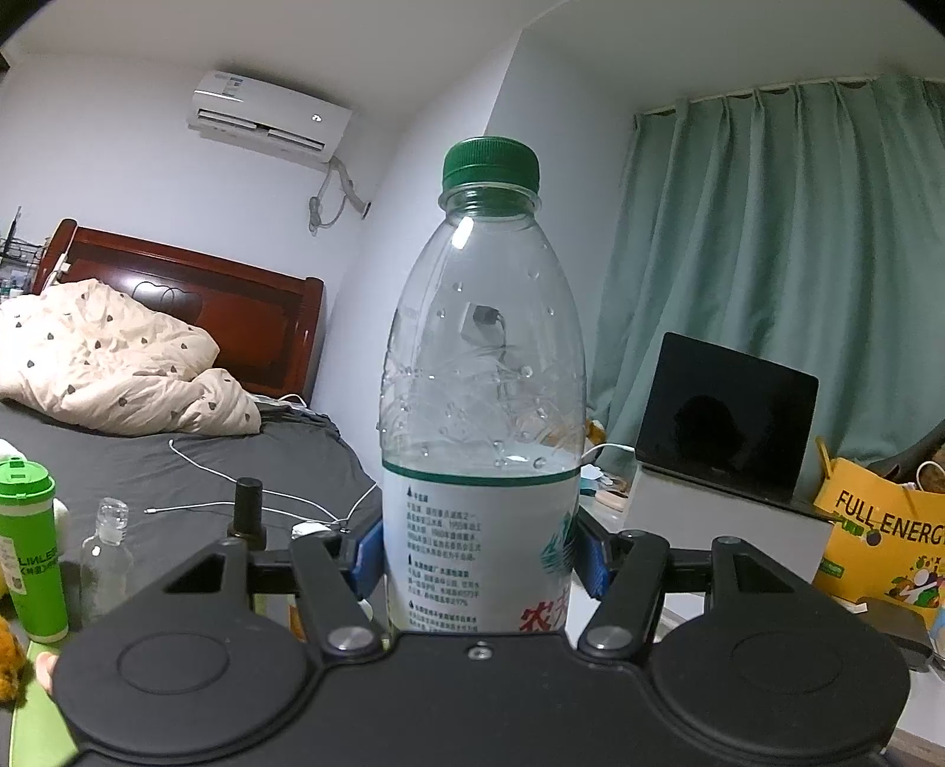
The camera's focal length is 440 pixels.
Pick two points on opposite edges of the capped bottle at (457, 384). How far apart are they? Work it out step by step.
Real size ≈ 5.4 cm
Edge pixels: (381, 381), (586, 390)
Size in pixels = √((586 - 381)² + (390 - 381)²) = 205 px
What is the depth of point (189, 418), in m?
0.998
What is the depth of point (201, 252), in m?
1.732
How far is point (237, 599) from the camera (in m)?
0.066
